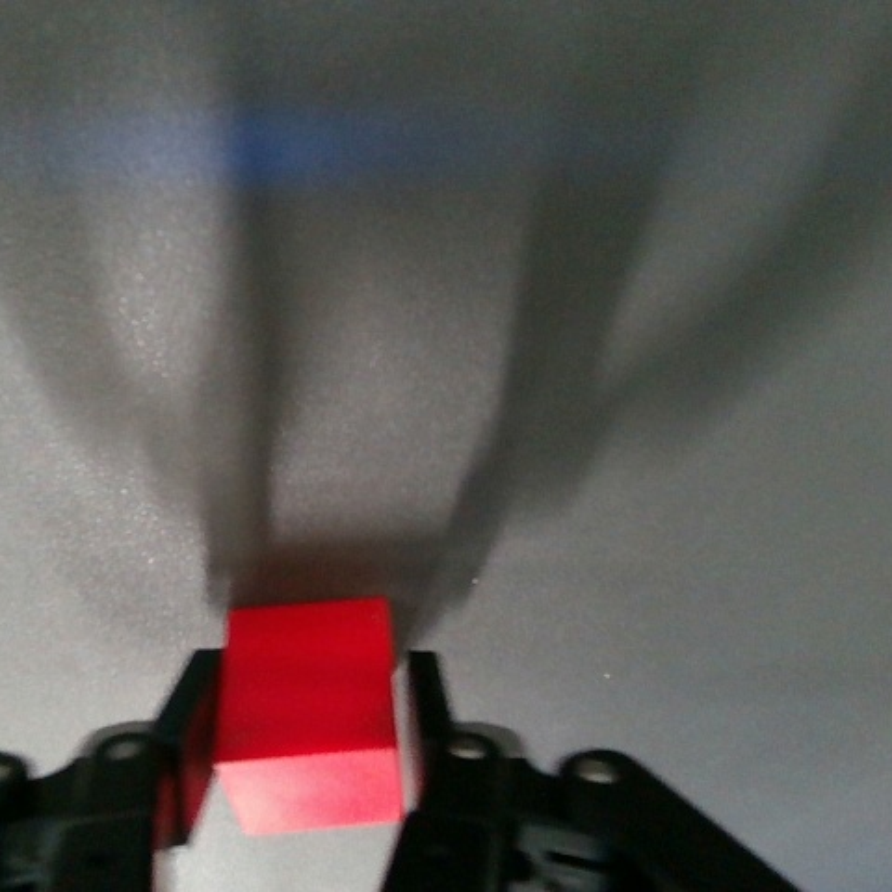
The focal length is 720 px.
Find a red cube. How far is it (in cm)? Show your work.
Location: (309, 707)
Opposite edges: (297, 602), (312, 828)
Apparent size = √((312 - 297)² + (828 - 602)²) = 226 px
Actual size ≈ 4.5 cm
Distance = focal length · actual size / apparent size = 720 · 4.5 / 226 = 14.3 cm
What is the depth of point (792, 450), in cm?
12.8
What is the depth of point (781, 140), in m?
0.091
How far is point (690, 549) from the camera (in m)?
0.145
